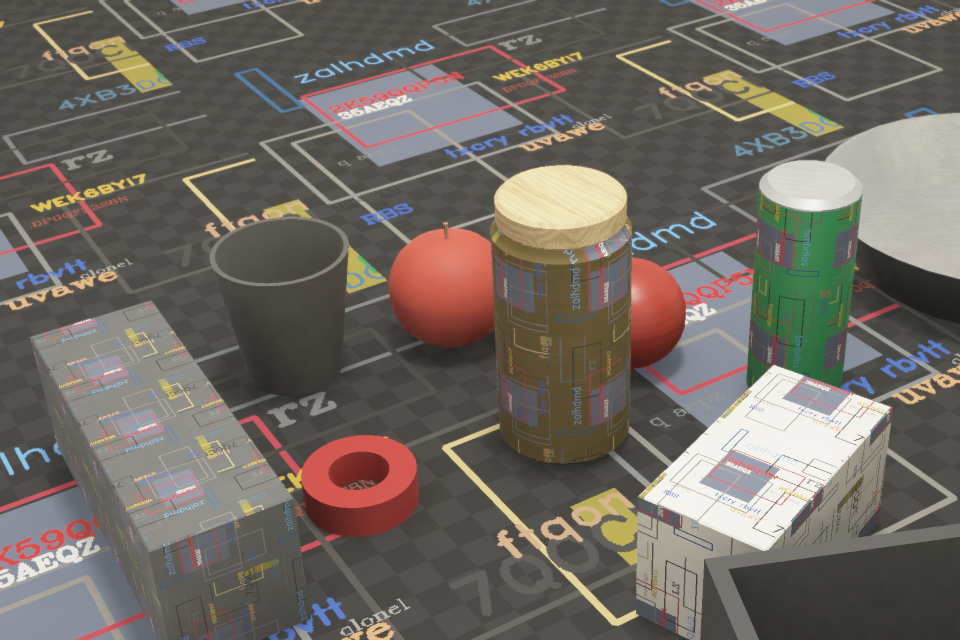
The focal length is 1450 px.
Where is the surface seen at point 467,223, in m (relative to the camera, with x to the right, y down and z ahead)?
(-0.009, -0.067, 1.012)

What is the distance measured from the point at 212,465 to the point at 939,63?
0.790 m

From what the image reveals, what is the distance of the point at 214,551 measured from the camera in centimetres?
64.1

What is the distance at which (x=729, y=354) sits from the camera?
86.1cm

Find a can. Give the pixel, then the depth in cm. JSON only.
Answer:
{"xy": [803, 270], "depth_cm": 75.6}

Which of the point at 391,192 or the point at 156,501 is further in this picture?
the point at 391,192

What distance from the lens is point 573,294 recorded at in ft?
2.345

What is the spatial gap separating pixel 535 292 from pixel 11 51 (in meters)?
0.795

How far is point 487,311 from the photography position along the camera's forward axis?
0.850 m

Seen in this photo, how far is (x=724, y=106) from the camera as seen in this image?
3.791 ft

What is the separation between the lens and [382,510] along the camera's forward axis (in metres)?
0.733

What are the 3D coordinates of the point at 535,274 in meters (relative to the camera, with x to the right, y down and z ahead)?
(0.027, -0.022, 0.712)

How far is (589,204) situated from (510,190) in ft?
0.140

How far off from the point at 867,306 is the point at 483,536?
313 millimetres

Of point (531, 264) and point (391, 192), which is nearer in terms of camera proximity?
point (531, 264)

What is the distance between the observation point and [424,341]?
0.865 meters

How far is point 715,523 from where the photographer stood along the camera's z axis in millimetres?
625
